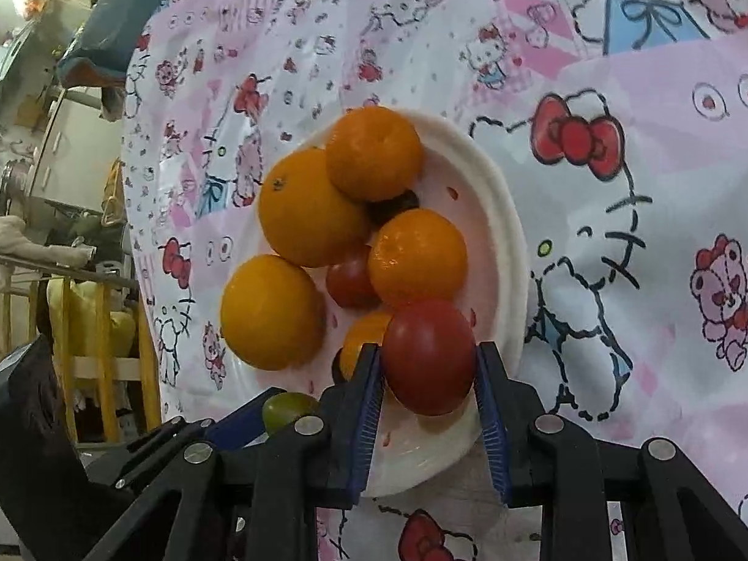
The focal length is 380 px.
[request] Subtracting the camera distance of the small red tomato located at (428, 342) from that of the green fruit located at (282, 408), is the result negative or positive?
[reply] Positive.
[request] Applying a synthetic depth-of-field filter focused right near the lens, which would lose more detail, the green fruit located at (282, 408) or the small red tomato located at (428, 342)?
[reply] The green fruit.
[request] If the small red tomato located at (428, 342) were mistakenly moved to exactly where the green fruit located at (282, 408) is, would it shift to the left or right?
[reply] Left.
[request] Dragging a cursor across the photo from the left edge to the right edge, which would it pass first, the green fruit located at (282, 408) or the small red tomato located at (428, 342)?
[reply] The green fruit.
